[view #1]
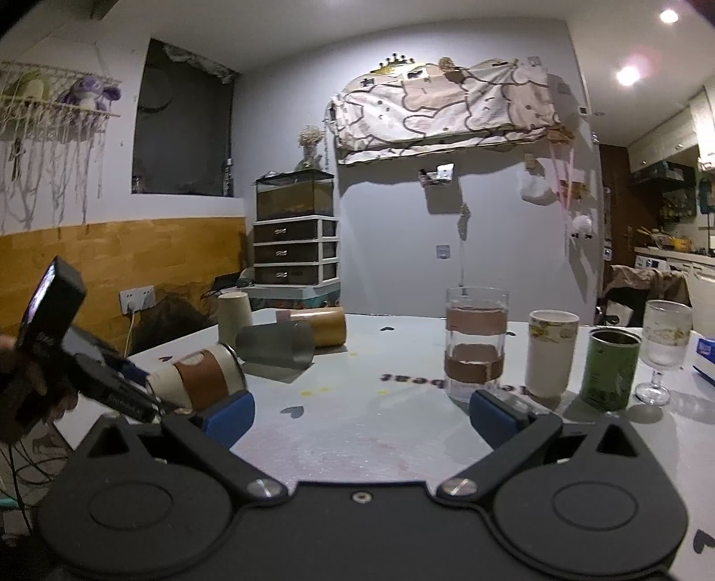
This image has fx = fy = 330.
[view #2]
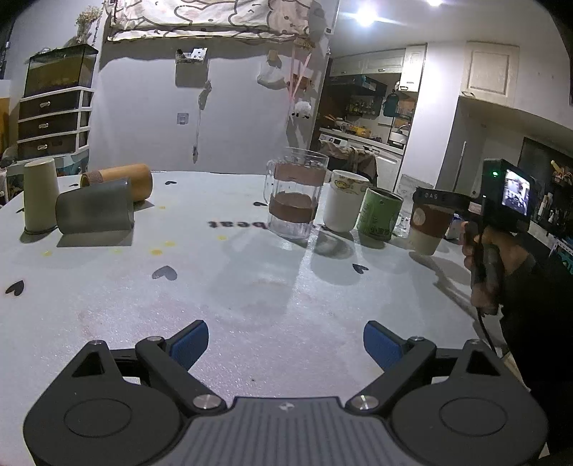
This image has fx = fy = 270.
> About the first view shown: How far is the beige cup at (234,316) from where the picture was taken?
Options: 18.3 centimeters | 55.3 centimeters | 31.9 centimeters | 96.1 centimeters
55.3 centimeters
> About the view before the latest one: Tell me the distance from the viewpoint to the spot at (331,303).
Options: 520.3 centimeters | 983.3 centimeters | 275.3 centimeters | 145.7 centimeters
145.7 centimeters
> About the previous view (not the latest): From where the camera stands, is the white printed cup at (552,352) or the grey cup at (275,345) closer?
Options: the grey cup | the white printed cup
the white printed cup
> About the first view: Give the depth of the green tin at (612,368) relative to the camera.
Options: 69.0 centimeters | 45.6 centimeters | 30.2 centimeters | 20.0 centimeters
30.2 centimeters
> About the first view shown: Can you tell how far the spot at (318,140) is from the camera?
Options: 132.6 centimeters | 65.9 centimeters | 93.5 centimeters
132.6 centimeters
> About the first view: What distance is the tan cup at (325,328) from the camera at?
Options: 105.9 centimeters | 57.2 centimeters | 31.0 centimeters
57.2 centimeters
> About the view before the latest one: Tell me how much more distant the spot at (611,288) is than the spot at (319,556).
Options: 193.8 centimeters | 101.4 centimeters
101.4 centimeters
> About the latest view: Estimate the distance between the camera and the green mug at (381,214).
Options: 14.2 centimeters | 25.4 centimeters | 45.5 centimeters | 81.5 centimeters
45.5 centimeters
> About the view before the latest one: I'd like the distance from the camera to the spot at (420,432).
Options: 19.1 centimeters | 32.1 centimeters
32.1 centimeters
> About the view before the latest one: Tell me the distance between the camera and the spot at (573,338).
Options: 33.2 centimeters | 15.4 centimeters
33.2 centimeters
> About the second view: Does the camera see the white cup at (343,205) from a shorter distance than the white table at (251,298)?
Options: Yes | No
No
